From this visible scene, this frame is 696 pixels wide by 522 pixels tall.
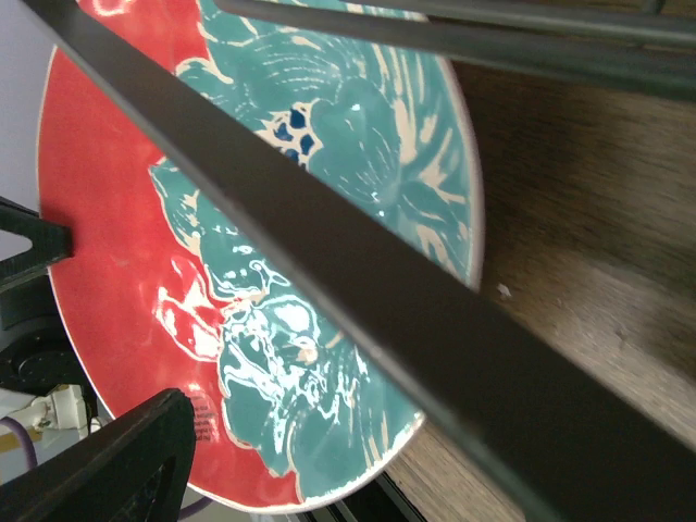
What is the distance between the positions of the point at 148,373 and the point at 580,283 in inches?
7.32

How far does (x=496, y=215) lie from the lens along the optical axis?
0.444 ft

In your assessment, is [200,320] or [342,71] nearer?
[342,71]

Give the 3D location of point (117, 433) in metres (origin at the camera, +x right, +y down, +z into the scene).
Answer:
(-0.038, 0.028, 0.069)

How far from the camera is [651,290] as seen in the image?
104mm

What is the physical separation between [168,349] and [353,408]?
0.342 ft

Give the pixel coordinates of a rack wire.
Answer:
(359,294)

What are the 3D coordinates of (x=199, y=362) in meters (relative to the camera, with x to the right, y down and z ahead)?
(-0.067, 0.047, 0.194)

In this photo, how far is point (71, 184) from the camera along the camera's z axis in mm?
203

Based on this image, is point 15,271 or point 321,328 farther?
point 15,271

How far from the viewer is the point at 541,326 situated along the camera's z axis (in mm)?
129

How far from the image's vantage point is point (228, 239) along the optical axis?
0.175m

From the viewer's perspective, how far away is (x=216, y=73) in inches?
6.33

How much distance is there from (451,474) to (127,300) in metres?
0.168

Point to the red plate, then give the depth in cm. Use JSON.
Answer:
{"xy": [218, 272], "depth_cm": 18.2}

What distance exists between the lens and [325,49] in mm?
134

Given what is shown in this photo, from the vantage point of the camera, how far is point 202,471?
0.177 metres

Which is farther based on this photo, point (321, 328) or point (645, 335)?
point (321, 328)

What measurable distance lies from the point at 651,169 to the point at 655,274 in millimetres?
26
